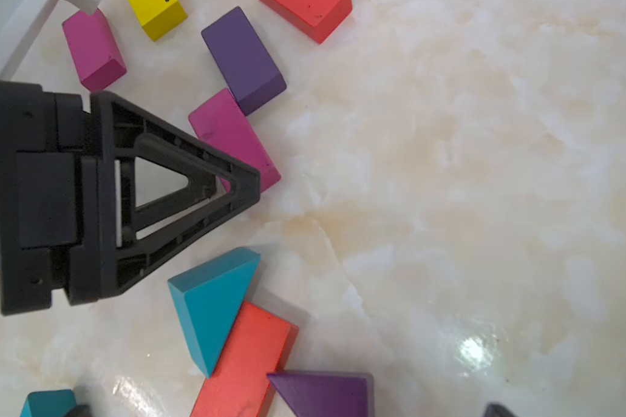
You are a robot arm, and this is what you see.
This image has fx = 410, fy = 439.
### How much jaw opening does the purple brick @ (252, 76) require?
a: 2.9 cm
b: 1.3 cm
a: 2.9 cm

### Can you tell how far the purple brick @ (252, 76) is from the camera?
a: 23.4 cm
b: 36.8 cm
a: 23.4 cm

